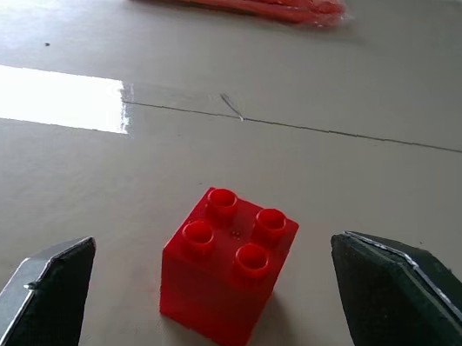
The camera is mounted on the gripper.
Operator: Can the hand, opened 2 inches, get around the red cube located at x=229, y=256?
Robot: Yes.
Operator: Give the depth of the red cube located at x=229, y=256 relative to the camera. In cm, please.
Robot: About 10.4 centimeters.
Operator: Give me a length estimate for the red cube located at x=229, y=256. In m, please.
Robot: About 0.049 meters.
